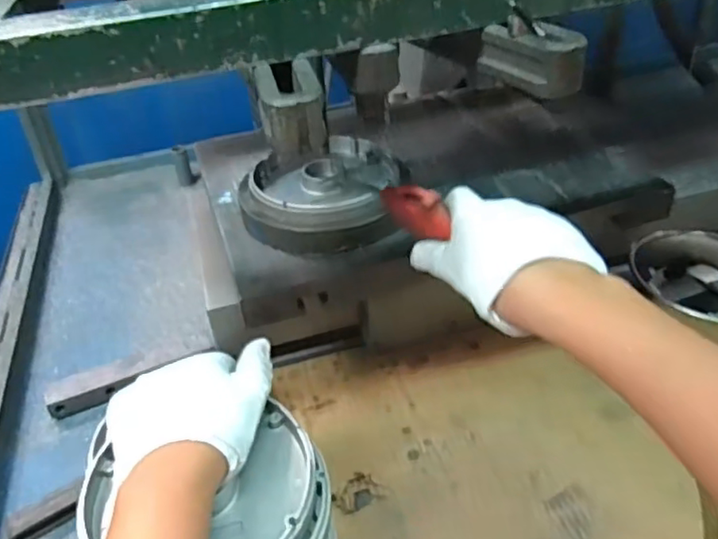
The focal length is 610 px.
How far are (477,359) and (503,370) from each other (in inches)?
1.13

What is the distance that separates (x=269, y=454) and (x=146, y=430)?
81 mm

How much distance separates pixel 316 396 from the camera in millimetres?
631

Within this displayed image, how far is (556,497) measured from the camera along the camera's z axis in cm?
53.8

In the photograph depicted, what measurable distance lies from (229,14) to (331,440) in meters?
0.414

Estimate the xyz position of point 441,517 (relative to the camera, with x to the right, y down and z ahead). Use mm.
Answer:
(66, 203, 519)

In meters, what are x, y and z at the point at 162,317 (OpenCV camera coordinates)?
(-0.314, 0.074, 0.954)

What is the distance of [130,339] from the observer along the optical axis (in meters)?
0.915

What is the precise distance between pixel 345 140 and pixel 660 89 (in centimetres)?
99.1

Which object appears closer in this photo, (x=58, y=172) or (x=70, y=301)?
(x=70, y=301)

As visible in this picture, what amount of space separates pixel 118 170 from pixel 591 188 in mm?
1069

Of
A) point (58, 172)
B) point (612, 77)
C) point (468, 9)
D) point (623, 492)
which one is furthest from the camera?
point (612, 77)

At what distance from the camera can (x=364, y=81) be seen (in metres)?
0.341

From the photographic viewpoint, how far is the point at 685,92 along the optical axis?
4.186ft

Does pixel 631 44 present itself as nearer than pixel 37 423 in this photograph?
No

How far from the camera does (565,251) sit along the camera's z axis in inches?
14.85

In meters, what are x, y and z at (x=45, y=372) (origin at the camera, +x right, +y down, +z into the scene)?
(-0.458, 0.149, 0.870)

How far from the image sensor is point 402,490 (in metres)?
0.540

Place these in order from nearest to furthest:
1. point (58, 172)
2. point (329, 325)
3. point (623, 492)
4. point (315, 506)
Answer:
point (315, 506)
point (623, 492)
point (329, 325)
point (58, 172)

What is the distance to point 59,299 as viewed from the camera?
1011 millimetres

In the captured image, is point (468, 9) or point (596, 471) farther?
point (596, 471)

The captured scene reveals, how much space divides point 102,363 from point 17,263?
1.069ft

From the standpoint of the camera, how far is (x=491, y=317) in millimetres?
383
